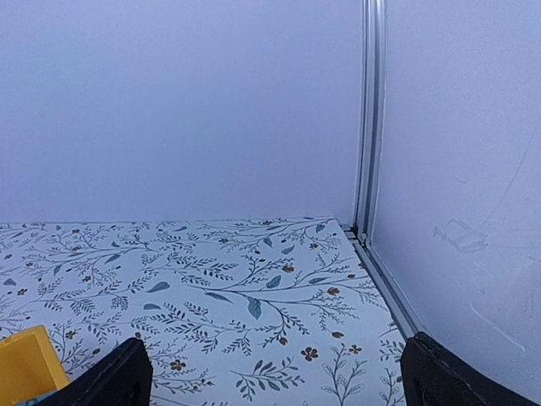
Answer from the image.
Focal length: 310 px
<question>Is the point at (22, 163) or the point at (139, 263) the nearer one? Format: JSON</question>
<answer>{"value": "point at (139, 263)"}</answer>
<question>The point at (50, 41) — depth? [inches] Format: JSON</question>
<answer>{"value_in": 16.3}</answer>
<question>From this vantage point, how far off is the point at (212, 172)? [inches] Format: JSON</question>
<answer>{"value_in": 20.7}</answer>
<question>How far apart are the point at (319, 129) and the point at (260, 78) in real space, point to point? [inches] Format: JSON</question>
<answer>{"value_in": 5.1}</answer>
<question>How far apart, point to point, are the point at (139, 263) and the point at (22, 163)? [inches] Format: JSON</question>
<answer>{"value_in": 14.7}</answer>
<question>How much distance separates the camera from the point at (319, 129)? [inches] Format: JSON</question>
<answer>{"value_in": 20.1}</answer>
